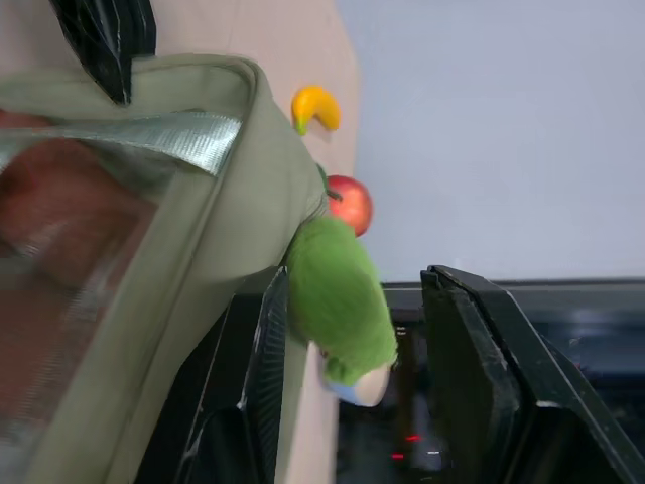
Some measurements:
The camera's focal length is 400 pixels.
The spot at (271,421) is how far from the camera? I need it in metres. Digits only.
0.07
Along the viewing direction, how far away is the spot at (80,26)? I need it in metres. Digits only.
0.15
Could you estimate how much farther the spot at (269,147) is from the camera than the spot at (139,380)? I need it in metres. Digits only.
0.03
What's the camera's distance to the spot at (243,246)? I need it in metres. Digits only.
0.11
As seen in the photo, which lies farther from the camera: the spot at (271,231) or the spot at (526,362)?
spot at (271,231)
Please compute the straight-line distance between the spot at (243,246) and the spot at (269,147). I need it in metres. Digits only.
0.04
